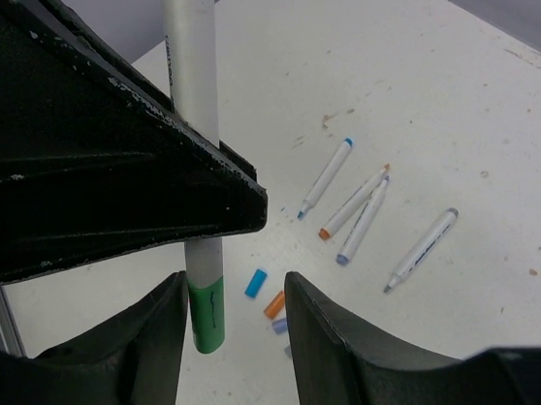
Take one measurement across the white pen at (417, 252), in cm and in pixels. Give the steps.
Real span ≈ 11.1 cm
Endpoints: (384, 292), (455, 209)
Span in the image = √((455 - 384)² + (292 - 209)²) = 109 px
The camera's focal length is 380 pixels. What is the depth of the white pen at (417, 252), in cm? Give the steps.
Depth = focal length · real span / span in the image = 380 · 11.1 / 109 = 38.7 cm
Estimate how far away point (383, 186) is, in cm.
41.6
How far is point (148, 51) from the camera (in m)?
0.605
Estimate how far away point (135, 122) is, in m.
0.088
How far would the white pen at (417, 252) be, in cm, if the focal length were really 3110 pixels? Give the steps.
Depth = focal length · real span / span in the image = 3110 · 11.1 / 109 = 316.7 cm
